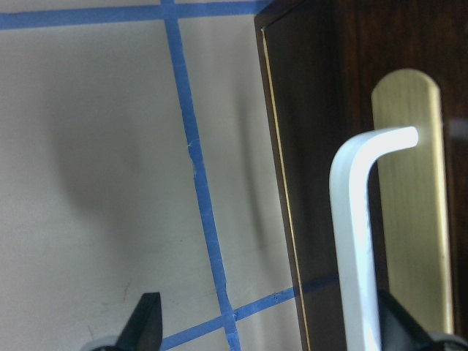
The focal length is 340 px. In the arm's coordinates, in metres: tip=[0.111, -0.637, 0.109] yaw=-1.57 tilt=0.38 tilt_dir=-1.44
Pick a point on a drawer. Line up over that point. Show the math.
Drawer: pixel (314, 146)
Spot straight below the gripper: (199, 242)
Gap right in the image ≈ 0.062 m
Gap up in the image ≈ 0.073 m
Image right, in the arm's axes = (cos(yaw), sin(yaw)) = (cos(-1.57), sin(-1.57)) = (0.001, -1.000)
Image up, in the arm's axes = (-sin(yaw), cos(yaw)) = (1.000, 0.001)
Move = gap right · image right + gap up · image up = 0.062 · (0.001, -1.000) + 0.073 · (1.000, 0.001) = (0.073, -0.062) m
Goal = tip + move = (0.111, -0.637) + (0.073, -0.062) = (0.184, -0.699) m
Distance to move = √(0.073² + (-0.062)²) = 0.096 m
Lined up already (within 0.02 m)? 0.096 ≥ 0.02, so no
